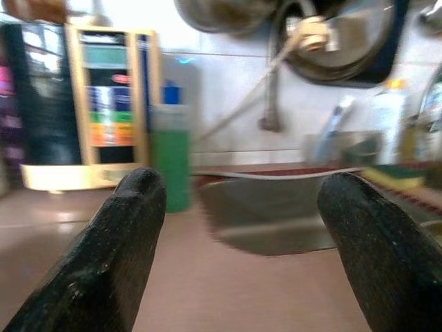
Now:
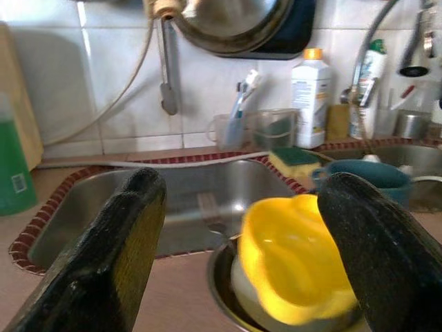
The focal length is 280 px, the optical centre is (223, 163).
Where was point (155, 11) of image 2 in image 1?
[304, 44]
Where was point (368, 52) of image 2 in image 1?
[436, 84]
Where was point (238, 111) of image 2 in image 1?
[329, 132]
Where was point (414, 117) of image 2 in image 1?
out of view
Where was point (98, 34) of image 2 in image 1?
[215, 60]
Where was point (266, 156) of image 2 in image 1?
[360, 171]
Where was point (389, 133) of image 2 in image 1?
out of view
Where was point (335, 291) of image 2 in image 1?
out of view
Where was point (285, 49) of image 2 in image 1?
[370, 79]
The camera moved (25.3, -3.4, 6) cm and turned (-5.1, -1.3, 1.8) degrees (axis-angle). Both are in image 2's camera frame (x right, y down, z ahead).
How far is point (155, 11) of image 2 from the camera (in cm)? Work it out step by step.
Same point in image 1: (304, 44)
Lens distortion: small
Without the rotation = (304, 44) rotated by (5.1, 1.3, -1.8) degrees = (310, 10)
Shift in x = 310 - 155 = 155 px
Pixels from centre = 310 - 223 = 87 px
Depth = (focal length * move right - pixels from centre * move ahead) / shift = (280 * 25.3 - 87 * 6) / 155 = (7084 - 522) / 155 = 6562 / 155 = 42.3 cm
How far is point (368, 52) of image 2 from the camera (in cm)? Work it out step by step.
Same point in image 1: (436, 84)
Lens distortion: small
Without the rotation = (436, 84) rotated by (5.1, 1.3, -1.8) degrees = (450, 47)
Shift in x = 450 - 368 = 82 px
Pixels from centre = 450 - 223 = 227 px
Depth = (focal length * move right - pixels from centre * move ahead) / shift = (280 * 25.3 - 227 * 6) / 82 = (7084 - 1362) / 82 = 5722 / 82 = 69.8 cm
